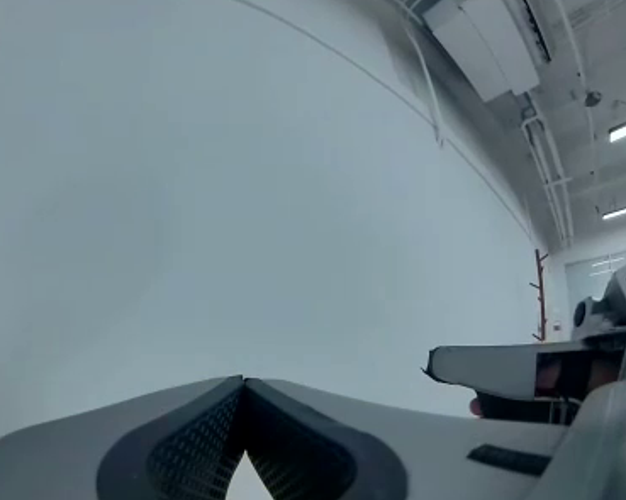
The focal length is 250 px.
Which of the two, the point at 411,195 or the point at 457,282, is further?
the point at 457,282

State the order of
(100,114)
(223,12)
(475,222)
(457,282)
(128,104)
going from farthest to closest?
(475,222)
(457,282)
(223,12)
(128,104)
(100,114)

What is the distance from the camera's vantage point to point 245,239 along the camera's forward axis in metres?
0.461

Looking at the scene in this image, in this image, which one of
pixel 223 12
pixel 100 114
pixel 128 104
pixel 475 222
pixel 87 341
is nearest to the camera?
pixel 87 341

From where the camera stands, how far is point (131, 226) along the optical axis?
13.19 inches

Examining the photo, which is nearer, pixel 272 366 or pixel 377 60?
pixel 272 366

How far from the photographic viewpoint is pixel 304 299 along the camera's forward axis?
51.8cm

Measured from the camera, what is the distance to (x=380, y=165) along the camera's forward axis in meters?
0.807

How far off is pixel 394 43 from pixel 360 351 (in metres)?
1.641

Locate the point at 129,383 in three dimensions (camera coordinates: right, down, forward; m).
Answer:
(-0.259, 0.205, 0.289)

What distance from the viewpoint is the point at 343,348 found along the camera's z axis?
22.07 inches

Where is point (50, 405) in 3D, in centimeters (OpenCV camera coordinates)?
(-35.2, 23.1, 20.6)

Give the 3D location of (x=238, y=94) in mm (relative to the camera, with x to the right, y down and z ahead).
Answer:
(-158, -366, 521)

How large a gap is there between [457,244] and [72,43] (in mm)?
1392

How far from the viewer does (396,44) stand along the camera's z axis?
1.295 m

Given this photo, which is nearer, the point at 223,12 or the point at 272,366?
the point at 272,366

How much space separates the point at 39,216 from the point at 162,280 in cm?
22.2

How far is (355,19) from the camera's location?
41.28 inches

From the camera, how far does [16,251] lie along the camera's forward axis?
212 mm

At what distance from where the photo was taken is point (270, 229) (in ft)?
1.641

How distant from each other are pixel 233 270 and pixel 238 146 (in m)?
0.260

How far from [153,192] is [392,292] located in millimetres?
628

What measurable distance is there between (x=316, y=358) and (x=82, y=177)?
0.549 meters
